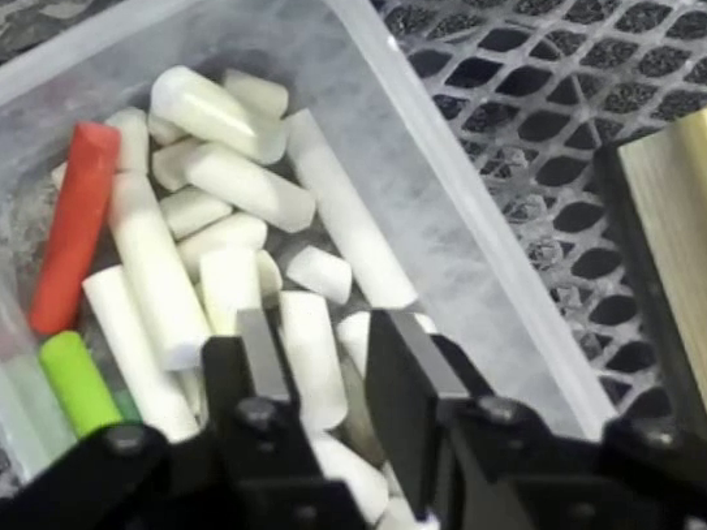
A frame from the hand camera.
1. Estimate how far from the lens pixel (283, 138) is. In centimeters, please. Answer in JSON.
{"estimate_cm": 18.6}
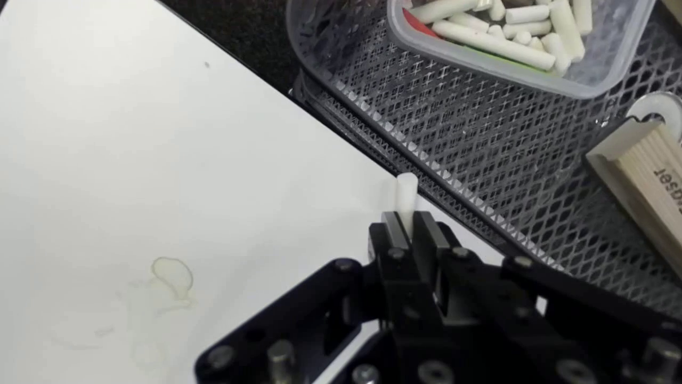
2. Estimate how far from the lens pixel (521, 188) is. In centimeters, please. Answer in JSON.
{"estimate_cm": 26.7}
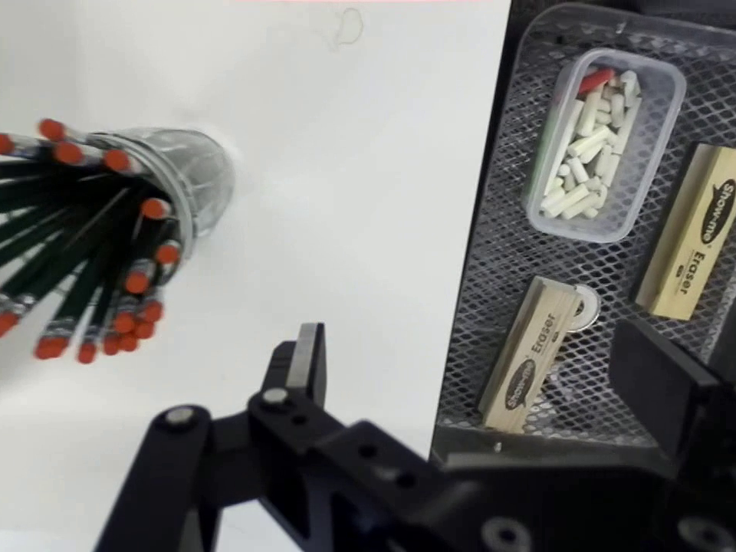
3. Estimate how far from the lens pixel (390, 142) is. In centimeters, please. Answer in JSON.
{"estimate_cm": 36.6}
